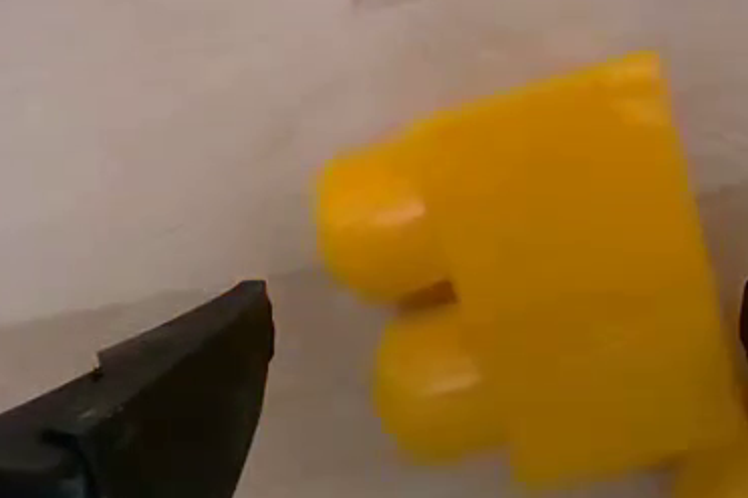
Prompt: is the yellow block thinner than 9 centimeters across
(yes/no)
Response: Yes

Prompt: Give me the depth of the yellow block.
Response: ~9.8 centimeters

